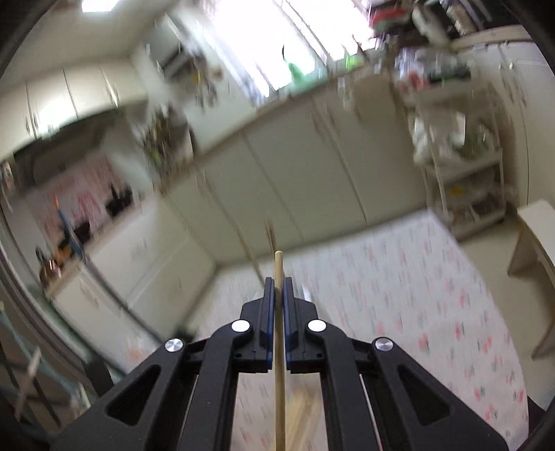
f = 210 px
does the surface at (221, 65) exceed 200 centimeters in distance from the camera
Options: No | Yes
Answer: No
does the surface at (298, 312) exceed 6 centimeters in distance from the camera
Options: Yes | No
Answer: Yes
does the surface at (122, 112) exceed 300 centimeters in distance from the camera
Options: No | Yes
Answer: No
